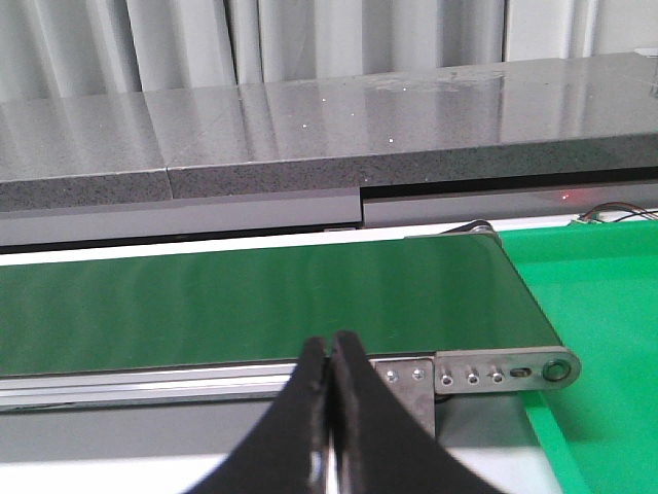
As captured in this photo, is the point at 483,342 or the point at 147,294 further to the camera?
the point at 147,294

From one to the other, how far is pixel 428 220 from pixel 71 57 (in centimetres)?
99.5

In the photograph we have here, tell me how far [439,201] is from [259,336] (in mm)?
352

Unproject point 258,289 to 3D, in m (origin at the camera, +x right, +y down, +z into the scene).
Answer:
(-0.050, 0.041, 0.376)

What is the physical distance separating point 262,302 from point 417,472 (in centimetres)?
30.2

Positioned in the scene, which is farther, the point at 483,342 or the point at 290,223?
the point at 290,223

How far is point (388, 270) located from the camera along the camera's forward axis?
386mm

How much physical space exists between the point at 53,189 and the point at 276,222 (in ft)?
0.864

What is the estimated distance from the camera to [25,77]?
47.99 inches

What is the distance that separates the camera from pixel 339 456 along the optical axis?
0.092 m

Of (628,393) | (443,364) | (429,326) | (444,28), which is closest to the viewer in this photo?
(443,364)

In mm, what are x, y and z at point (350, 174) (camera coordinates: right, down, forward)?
(28, -70, 584)

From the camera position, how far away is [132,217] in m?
0.630

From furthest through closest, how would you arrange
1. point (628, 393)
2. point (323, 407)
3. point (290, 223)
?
point (290, 223)
point (628, 393)
point (323, 407)

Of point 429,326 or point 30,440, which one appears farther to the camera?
point 30,440

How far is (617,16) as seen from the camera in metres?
1.087

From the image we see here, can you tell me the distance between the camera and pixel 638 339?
392 millimetres

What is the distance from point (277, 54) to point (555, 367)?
102.8 cm

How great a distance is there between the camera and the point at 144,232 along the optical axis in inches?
25.16

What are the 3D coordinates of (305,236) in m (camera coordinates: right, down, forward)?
(-0.025, 0.001, 0.621)

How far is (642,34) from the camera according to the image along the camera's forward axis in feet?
3.612

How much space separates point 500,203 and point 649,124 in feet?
0.615

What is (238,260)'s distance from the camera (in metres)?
0.419
